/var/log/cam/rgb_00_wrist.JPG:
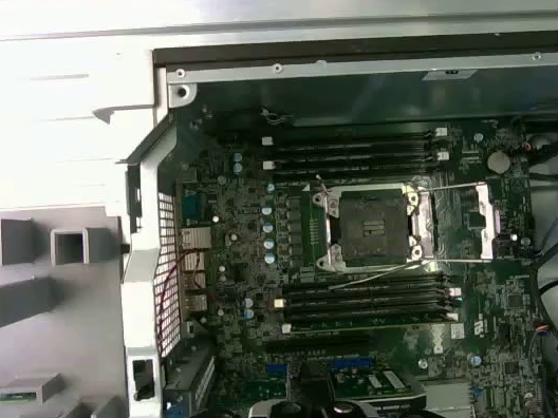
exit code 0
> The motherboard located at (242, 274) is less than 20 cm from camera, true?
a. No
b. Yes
a
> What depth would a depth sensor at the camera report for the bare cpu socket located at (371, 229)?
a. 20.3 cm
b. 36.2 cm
b
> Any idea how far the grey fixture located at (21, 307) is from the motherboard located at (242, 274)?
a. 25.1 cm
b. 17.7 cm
b
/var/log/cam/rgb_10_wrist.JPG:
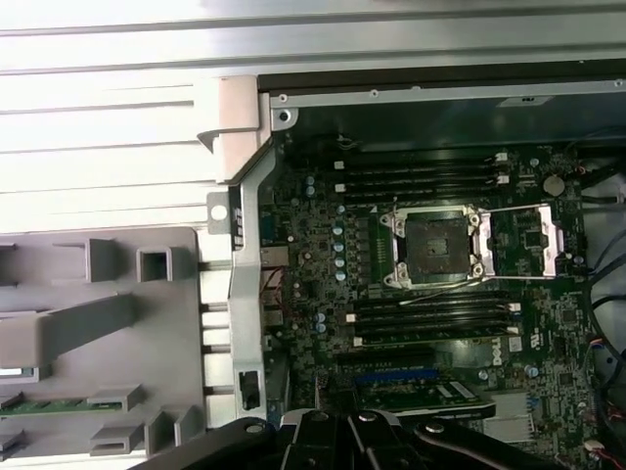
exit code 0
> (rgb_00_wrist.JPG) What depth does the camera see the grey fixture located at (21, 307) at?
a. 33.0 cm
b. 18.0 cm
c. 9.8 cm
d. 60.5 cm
a
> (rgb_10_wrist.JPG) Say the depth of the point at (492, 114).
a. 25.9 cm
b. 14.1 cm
a
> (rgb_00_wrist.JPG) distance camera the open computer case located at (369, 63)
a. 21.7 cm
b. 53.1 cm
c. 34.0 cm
a
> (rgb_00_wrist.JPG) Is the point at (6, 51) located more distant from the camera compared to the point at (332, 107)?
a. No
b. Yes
b
